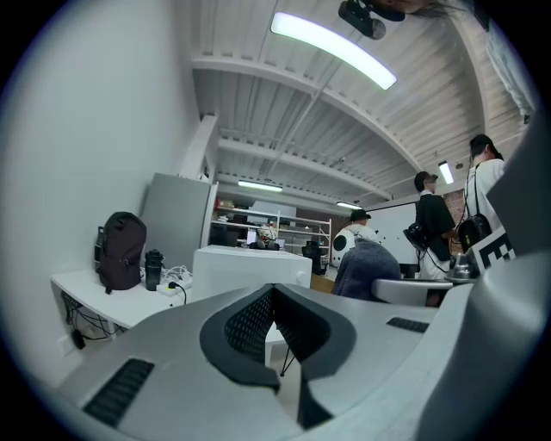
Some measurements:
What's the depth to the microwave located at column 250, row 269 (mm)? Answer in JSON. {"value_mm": 442}
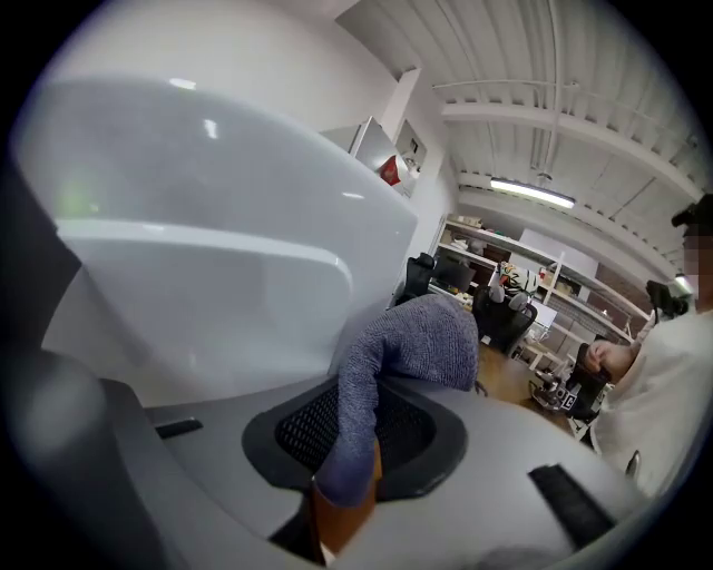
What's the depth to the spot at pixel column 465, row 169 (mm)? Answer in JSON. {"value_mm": 2468}
